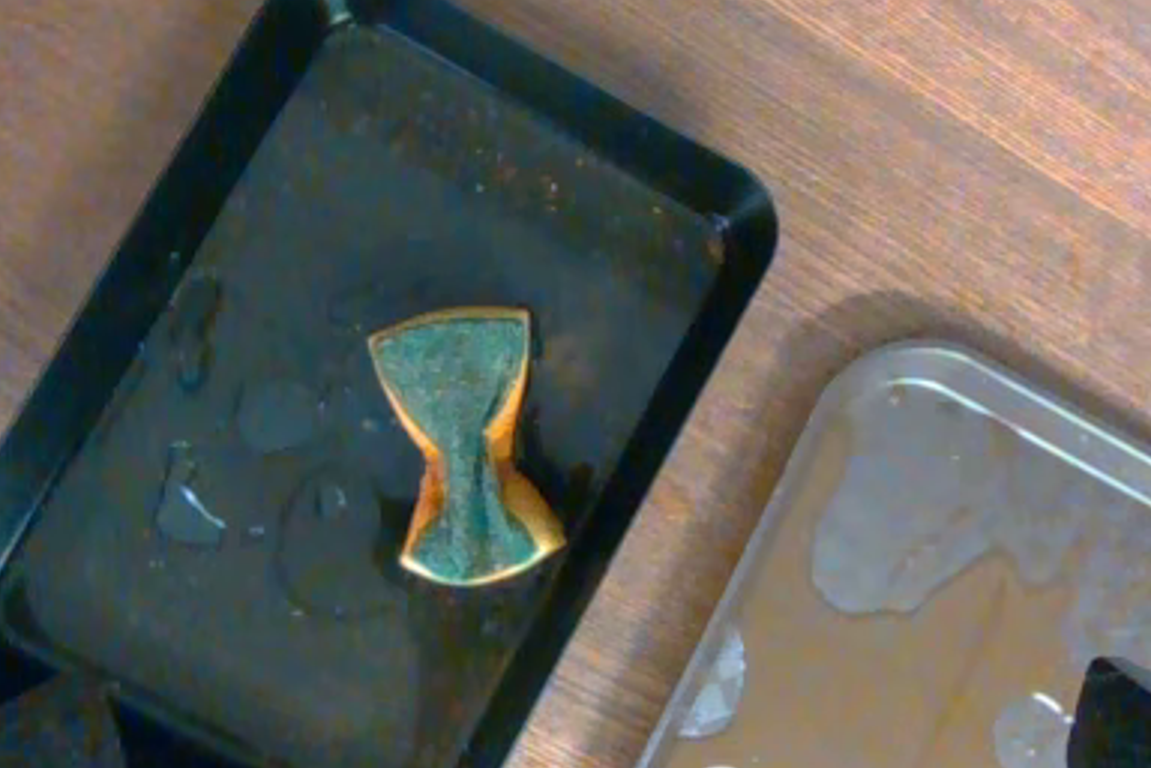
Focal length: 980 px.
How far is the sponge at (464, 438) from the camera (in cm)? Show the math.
Actual size ≈ 9.1 cm
Edge pixels: (444, 314), (488, 583)
Size in the image = sqrt((488 - 444)^2 + (583 - 314)^2) = 273 px
Distance = focal length * actual size / size in the image = 980 * 9.1 / 273 = 32.7 cm
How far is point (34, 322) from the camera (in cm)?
34.1
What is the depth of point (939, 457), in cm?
37.3
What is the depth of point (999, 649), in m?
0.371
